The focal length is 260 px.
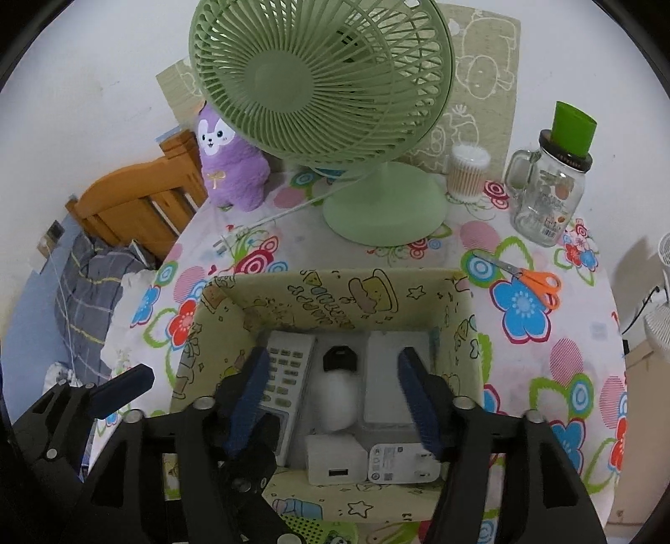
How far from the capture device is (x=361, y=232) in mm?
313

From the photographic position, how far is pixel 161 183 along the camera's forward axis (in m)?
0.48

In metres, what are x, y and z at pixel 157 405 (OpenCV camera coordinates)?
(-0.217, 0.147, 0.239)

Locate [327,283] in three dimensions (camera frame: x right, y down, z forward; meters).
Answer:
(-0.004, -0.002, 0.178)

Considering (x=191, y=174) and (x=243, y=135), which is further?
(x=191, y=174)

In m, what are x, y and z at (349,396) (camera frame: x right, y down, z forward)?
(0.015, 0.096, 0.212)

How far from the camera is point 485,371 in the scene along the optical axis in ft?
0.66

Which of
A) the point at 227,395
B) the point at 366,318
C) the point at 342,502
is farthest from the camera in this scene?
the point at 366,318

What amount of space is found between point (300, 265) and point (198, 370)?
0.18m

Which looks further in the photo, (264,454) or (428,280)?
(428,280)

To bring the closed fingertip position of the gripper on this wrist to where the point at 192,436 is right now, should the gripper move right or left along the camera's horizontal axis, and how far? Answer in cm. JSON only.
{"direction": "left", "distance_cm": 4.2}

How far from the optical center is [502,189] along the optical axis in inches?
13.03

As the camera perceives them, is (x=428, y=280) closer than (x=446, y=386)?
No

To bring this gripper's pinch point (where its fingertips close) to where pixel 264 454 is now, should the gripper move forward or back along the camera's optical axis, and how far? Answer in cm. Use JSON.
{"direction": "back", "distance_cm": 4.1}

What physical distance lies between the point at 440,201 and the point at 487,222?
0.07 metres

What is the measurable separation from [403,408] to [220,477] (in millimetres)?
152

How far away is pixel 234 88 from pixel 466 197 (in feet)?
1.04

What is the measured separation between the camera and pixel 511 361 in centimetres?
20.0

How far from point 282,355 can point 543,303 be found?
0.29 metres

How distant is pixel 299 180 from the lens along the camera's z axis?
0.42m

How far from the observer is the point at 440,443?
0.06m

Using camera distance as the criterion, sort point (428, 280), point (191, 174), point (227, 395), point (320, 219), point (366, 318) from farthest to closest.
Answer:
point (191, 174), point (320, 219), point (366, 318), point (428, 280), point (227, 395)

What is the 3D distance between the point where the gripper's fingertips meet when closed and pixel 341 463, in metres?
0.08

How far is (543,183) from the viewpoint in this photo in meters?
0.20

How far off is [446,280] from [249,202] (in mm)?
335

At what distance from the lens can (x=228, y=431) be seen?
0.219 ft

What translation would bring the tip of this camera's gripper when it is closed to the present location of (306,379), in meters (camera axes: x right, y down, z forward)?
(-0.024, 0.044, 0.085)
